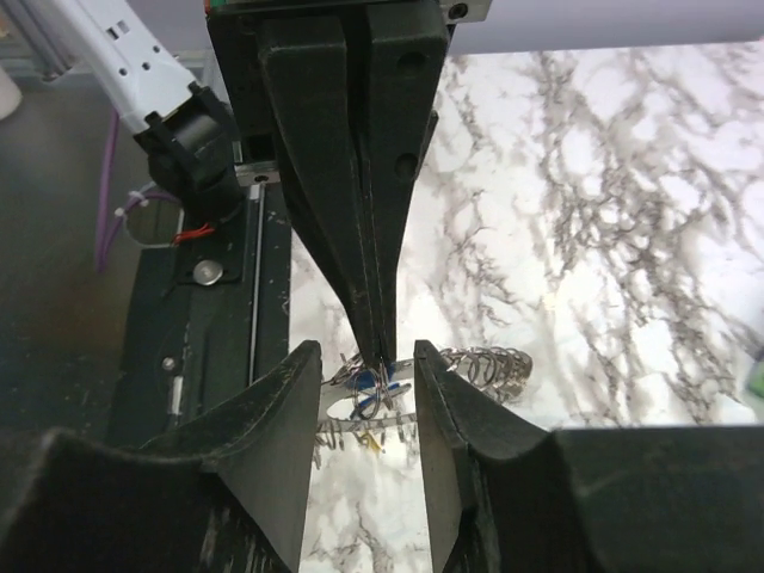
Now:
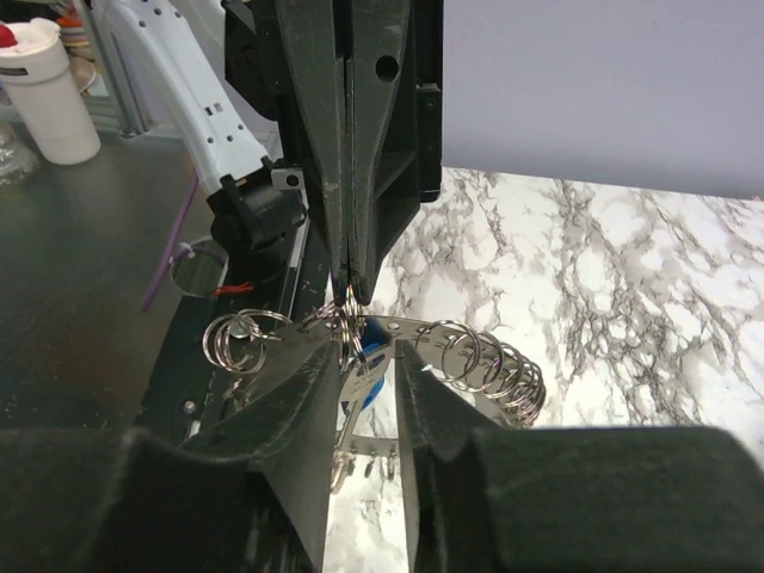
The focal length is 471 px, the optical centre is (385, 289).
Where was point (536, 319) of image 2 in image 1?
[520, 215]
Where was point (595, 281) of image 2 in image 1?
[582, 163]
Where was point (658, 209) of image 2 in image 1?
[650, 69]
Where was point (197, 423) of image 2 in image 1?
[179, 378]
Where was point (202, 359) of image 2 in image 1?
[173, 313]
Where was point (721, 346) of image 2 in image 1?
[722, 215]
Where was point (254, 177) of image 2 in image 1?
[183, 108]
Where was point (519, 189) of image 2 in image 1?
[492, 70]
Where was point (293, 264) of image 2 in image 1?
[253, 196]
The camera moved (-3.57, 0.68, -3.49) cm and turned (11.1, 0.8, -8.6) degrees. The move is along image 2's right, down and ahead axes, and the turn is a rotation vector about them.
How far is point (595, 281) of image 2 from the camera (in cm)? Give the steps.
Match in image 1: (582, 163)
Lens distortion: small
Corrected for the turn = (582, 163) rotated by (-11.1, -0.8, 8.6) degrees = (579, 286)
Parallax in x = 579 - 595 = -16 px
Pixels from centre = 579 - 385 = 194 px
Depth = (focal length * move right - pixels from centre * move ahead) / parallax = (471 * (-3.57) - 194 * (-3.49)) / (-16) = (-1681.47 - (-677.06)) / (-16) = -1004.41 / (-16) = 62.8 cm
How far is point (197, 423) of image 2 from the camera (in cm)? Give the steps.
Match in image 1: (179, 378)
Lens distortion: small
Corrected for the turn = (179, 378) rotated by (-11.1, -0.8, 8.6) degrees = (142, 443)
Parallax in x = 142 - 197 = -55 px
Pixels from centre = 142 - 385 = -243 px
Depth = (focal length * move right - pixels from centre * move ahead) / parallax = (471 * (-3.57) - (-243) * (-3.49)) / (-55) = (-1681.47 - 848.07) / (-55) = -2529.54 / (-55) = 46.0 cm
